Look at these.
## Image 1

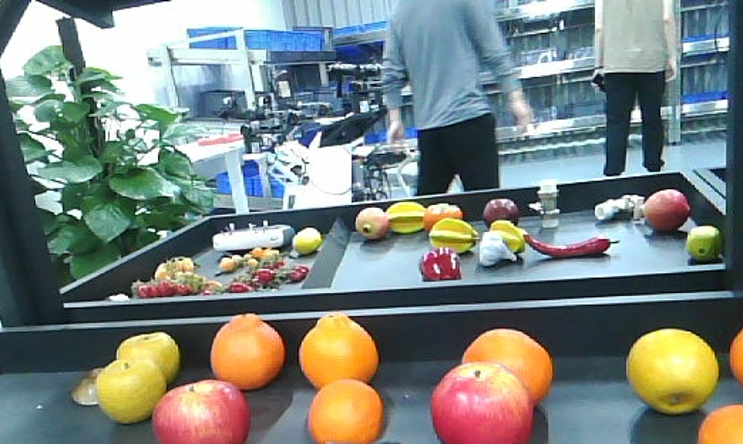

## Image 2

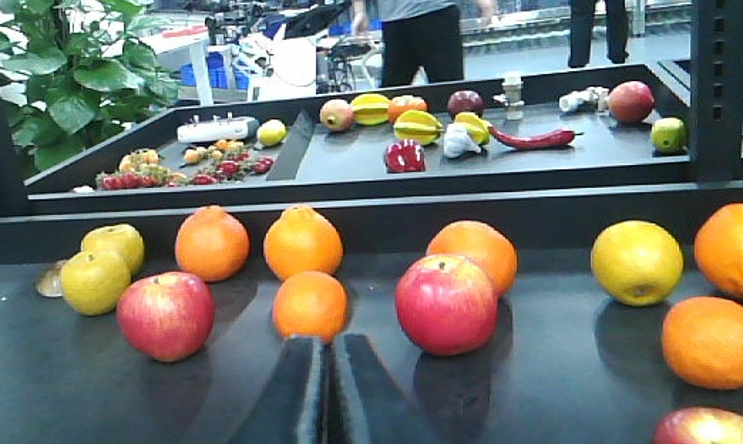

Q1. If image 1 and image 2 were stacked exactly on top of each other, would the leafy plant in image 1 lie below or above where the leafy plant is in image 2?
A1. below

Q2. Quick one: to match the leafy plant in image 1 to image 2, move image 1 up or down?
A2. up

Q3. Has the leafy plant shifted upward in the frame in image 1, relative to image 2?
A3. no

